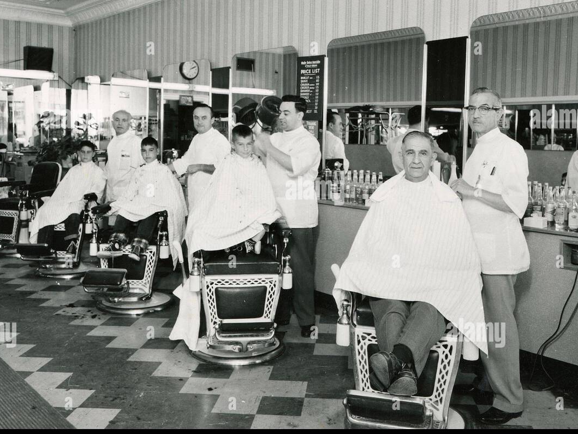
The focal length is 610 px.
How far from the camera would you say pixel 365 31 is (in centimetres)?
406

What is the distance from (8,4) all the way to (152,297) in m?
5.59

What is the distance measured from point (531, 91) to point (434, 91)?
24.8 inches

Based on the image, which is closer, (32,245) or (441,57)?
(441,57)

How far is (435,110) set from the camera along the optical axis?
11.8 feet

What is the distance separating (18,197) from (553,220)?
491 centimetres

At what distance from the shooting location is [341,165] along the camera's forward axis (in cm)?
416

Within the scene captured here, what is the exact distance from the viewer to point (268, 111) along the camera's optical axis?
474 cm

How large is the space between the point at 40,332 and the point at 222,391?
139cm

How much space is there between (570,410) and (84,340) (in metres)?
2.44

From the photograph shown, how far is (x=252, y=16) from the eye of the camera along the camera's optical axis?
16.6 ft

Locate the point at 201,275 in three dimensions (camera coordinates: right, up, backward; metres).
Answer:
(-0.44, -0.29, -3.07)

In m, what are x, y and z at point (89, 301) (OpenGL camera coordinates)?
(-1.35, -0.57, -4.18)

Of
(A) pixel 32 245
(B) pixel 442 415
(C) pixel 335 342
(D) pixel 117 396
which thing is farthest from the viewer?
(A) pixel 32 245

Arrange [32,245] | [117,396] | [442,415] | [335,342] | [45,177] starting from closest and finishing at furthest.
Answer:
1. [442,415]
2. [117,396]
3. [335,342]
4. [32,245]
5. [45,177]

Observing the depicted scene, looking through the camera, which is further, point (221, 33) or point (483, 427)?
point (221, 33)

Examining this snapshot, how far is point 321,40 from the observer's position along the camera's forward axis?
4.39m

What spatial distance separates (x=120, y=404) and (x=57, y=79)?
6.82m

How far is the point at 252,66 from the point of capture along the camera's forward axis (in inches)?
200

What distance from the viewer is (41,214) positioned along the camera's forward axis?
498 cm

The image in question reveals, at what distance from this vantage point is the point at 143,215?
13.5 feet

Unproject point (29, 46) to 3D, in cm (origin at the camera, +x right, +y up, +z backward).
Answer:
(-341, 223, -813)
